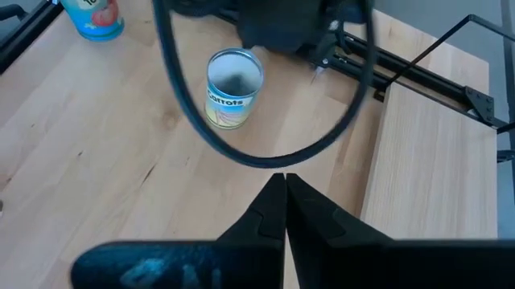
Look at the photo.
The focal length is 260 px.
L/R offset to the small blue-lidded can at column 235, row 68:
Left 37 millimetres.
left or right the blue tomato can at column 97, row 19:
Left.
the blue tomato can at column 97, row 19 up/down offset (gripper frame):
Up 89 millimetres.
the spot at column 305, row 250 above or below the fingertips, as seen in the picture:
Below.
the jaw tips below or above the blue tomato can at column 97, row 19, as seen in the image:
Below.
